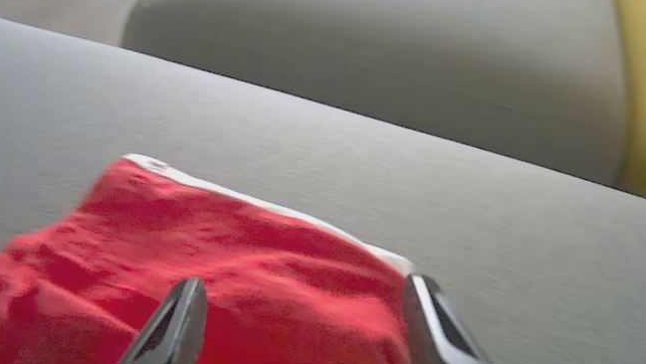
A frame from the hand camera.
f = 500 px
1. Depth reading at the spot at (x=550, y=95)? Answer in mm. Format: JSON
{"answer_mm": 491}
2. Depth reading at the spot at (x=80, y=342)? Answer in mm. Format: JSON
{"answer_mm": 148}
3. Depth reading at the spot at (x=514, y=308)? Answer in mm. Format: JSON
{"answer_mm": 243}
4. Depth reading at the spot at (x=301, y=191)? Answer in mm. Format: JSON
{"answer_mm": 302}
